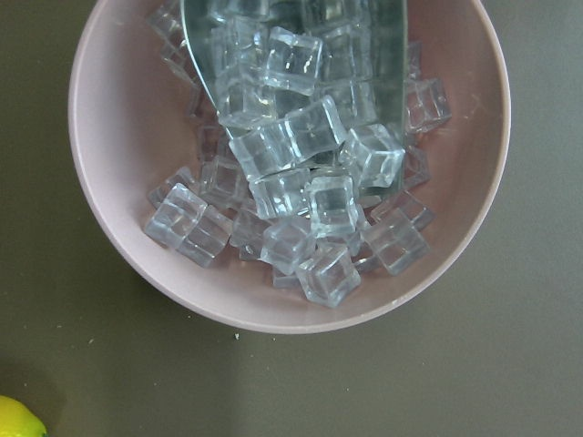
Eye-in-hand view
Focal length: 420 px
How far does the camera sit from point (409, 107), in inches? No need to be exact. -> That's 9 inches.
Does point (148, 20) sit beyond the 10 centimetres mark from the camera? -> yes
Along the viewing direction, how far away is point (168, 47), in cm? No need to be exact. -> About 23 centimetres from the camera.
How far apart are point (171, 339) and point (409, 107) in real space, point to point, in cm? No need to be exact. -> I get 21 centimetres.
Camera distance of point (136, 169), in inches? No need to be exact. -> About 9 inches from the camera.
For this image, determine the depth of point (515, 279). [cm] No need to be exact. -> Roughly 29 centimetres.
